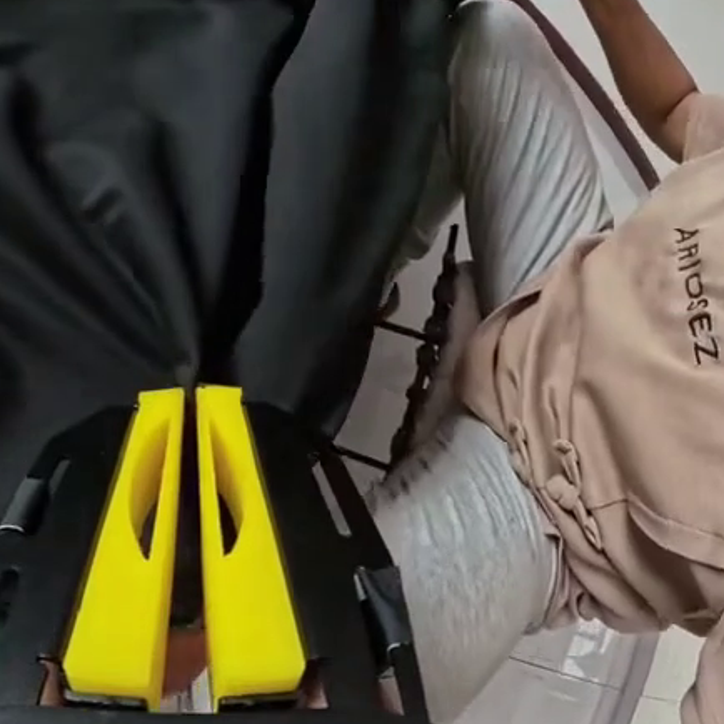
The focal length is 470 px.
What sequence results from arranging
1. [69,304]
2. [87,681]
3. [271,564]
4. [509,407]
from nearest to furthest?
[87,681], [271,564], [69,304], [509,407]

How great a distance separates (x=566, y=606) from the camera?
442 mm

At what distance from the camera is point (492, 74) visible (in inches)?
19.90

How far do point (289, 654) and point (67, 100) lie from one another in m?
0.275

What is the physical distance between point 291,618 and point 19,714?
43 millimetres

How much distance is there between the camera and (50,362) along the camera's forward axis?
16.8cm

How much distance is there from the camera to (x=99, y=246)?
190 mm

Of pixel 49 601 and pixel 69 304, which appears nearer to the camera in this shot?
pixel 49 601

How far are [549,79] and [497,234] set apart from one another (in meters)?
0.206

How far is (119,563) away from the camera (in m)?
0.066

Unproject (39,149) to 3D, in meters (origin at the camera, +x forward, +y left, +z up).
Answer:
(0.181, 0.149, 0.111)

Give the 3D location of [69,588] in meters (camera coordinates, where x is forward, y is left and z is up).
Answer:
(0.058, 0.044, -0.036)

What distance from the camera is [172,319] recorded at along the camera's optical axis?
0.654 ft

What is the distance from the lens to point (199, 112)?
0.763 ft

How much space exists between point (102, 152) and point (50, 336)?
0.106m

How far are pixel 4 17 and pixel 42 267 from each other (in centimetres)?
18.4

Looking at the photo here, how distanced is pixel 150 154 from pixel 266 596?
0.232 metres

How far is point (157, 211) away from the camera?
20.7 cm

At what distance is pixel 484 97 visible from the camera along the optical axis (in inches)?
20.46

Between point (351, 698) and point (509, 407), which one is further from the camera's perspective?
point (509, 407)

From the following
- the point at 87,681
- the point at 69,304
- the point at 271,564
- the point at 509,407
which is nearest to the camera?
the point at 87,681

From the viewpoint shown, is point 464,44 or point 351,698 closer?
point 351,698

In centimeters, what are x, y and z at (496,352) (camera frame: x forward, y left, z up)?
(46.3, -13.1, 1.0)
